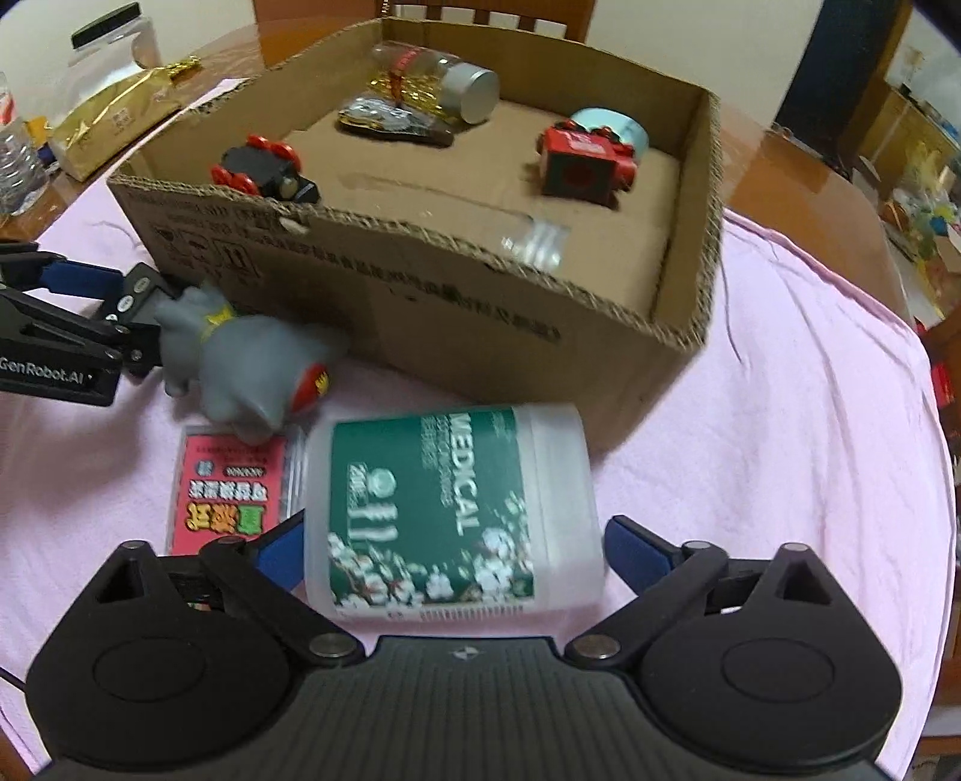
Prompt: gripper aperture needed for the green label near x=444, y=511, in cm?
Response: 5.4

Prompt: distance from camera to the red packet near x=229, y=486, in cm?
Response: 15.0

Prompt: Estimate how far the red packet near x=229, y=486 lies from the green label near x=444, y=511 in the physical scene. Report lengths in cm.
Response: 8.9

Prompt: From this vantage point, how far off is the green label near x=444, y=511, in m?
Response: 0.120

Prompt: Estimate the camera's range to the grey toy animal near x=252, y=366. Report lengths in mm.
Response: 135

